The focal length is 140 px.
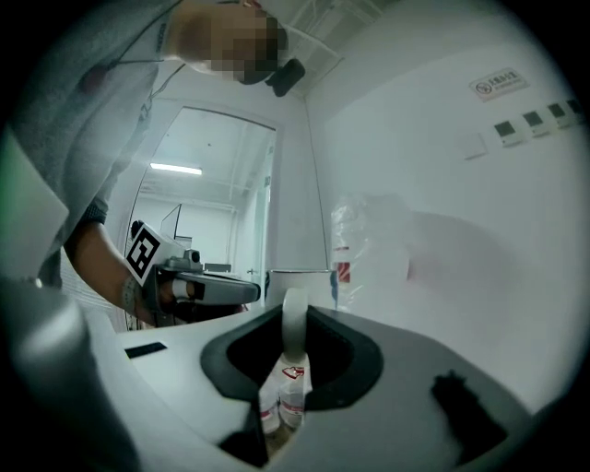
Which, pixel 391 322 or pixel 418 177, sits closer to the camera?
pixel 391 322

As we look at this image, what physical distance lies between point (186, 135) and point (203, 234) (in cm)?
300.7

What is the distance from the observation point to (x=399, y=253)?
303mm

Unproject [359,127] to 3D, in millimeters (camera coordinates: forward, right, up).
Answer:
(650, 372, 624)

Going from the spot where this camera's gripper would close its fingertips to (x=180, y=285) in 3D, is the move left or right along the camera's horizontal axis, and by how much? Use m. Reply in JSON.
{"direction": "left", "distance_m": 0.125}

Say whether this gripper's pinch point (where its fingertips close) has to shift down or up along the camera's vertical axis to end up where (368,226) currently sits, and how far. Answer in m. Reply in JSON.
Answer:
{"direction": "up", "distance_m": 0.075}

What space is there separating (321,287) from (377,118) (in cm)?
89.7

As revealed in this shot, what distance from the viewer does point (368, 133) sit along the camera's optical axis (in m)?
0.60

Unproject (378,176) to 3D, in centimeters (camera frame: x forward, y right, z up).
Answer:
(55.3, 37.5, 26.5)

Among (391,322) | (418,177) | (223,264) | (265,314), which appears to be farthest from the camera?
(223,264)

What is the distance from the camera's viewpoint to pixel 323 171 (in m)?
0.90

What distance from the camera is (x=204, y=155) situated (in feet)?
9.08

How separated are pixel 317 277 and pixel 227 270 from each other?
4.72m

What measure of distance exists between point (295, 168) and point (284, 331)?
1165 mm

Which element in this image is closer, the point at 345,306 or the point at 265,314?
the point at 265,314

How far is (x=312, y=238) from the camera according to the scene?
90.9cm

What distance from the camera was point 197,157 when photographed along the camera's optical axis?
2.78 m

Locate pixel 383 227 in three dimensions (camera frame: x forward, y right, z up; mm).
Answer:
(324, 227, 19)

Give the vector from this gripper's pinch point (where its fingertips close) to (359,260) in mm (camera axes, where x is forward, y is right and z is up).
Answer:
(234, 173, -14)

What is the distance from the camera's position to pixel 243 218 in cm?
403.7

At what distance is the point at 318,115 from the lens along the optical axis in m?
1.03

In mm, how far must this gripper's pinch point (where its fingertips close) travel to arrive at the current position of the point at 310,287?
22

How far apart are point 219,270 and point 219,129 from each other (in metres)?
3.85

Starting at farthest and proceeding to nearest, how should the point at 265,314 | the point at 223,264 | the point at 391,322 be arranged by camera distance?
the point at 223,264, the point at 391,322, the point at 265,314

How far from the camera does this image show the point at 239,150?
2734mm

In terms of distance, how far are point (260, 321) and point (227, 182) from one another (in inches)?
172.01

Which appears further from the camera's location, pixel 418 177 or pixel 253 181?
pixel 253 181
